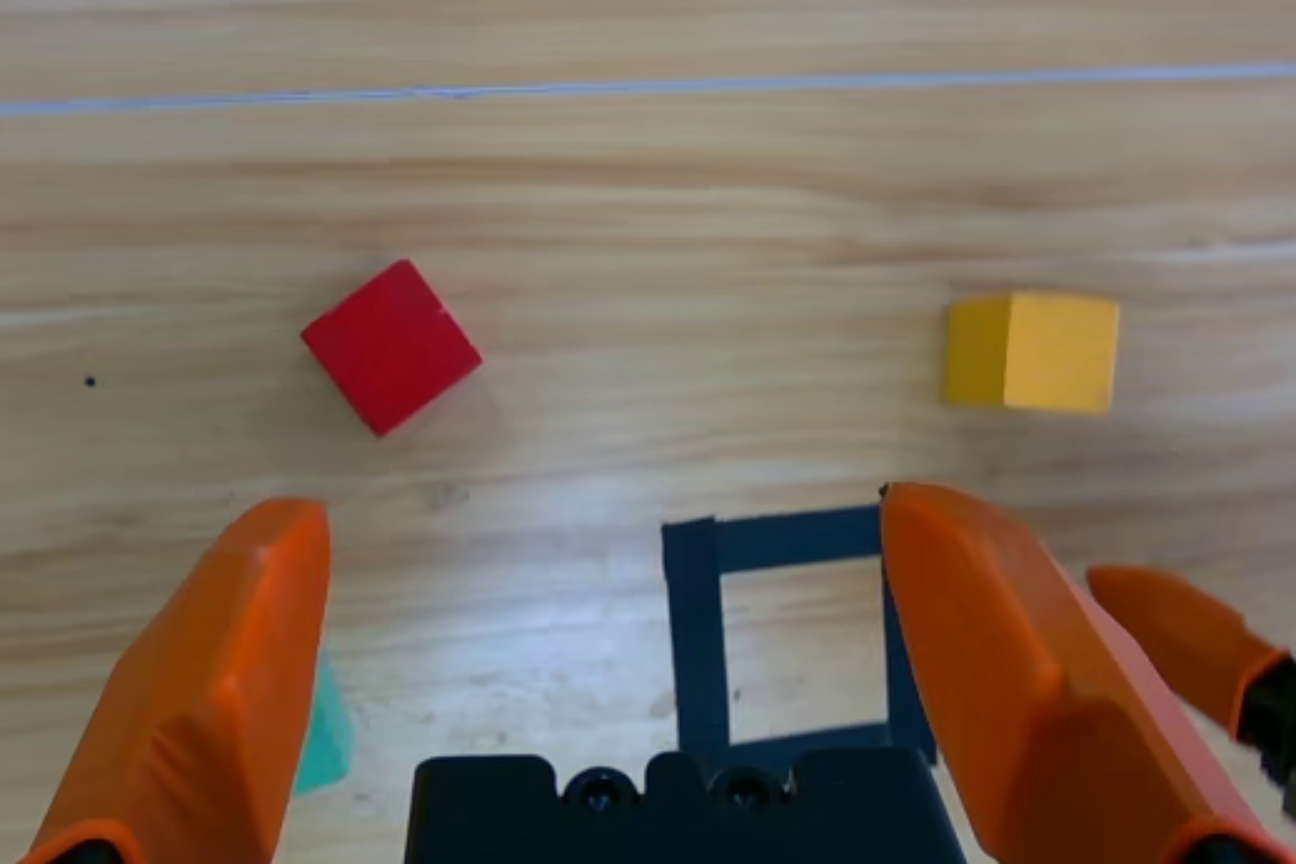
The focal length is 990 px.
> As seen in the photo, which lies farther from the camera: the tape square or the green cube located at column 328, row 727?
Between the tape square and the green cube located at column 328, row 727, the greater distance from the camera belongs to the tape square.
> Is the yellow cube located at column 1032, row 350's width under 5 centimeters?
Yes
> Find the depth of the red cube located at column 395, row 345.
The red cube located at column 395, row 345 sits 29.6 centimeters from the camera.
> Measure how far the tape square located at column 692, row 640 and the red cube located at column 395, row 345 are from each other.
Between the tape square and the red cube located at column 395, row 345, the distance is 15.2 centimeters.
